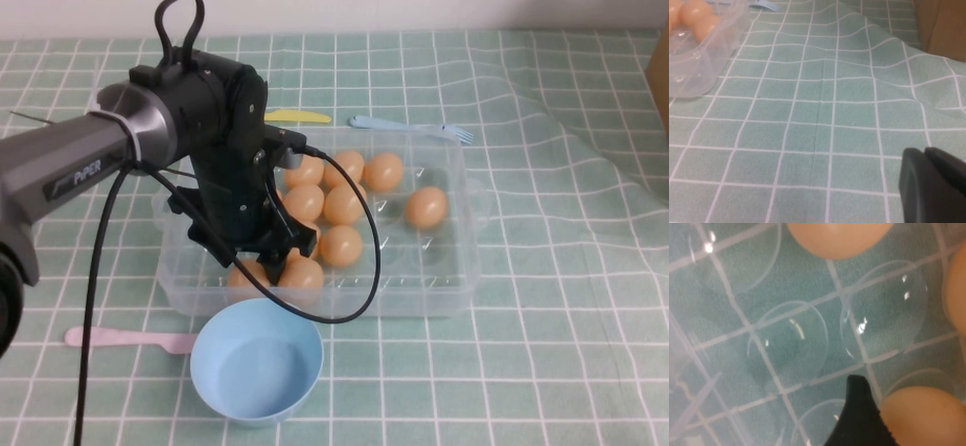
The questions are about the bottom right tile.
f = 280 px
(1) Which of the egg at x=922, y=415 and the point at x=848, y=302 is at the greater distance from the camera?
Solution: the point at x=848, y=302
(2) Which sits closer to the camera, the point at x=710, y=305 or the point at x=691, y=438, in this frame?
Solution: the point at x=710, y=305
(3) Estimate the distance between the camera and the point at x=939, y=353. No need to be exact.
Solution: 14 cm
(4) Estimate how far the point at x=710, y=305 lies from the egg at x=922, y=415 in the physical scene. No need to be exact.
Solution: 11 cm
